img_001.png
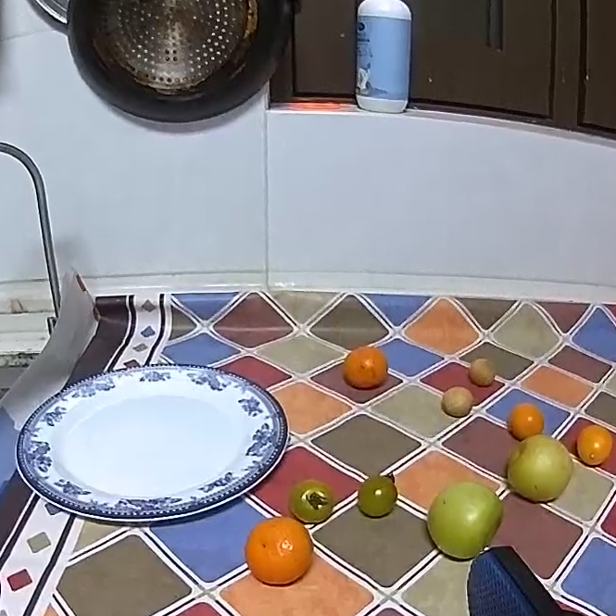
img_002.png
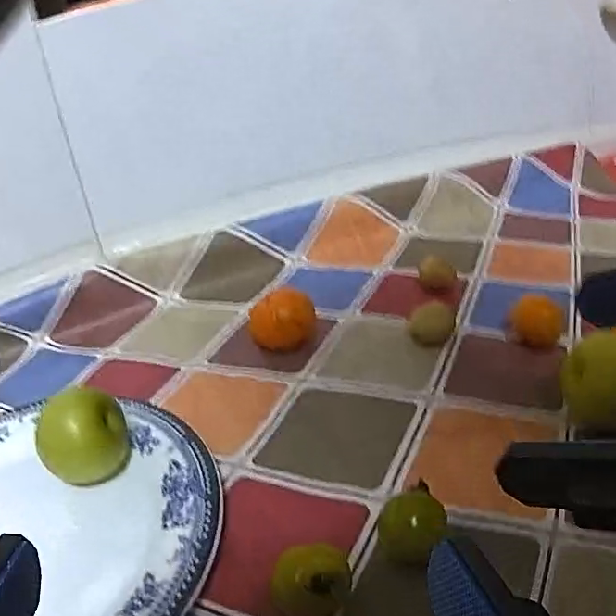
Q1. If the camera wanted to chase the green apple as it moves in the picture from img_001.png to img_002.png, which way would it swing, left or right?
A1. Left

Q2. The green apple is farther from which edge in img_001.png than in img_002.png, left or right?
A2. Left

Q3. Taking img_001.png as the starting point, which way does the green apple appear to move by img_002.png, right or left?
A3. Left

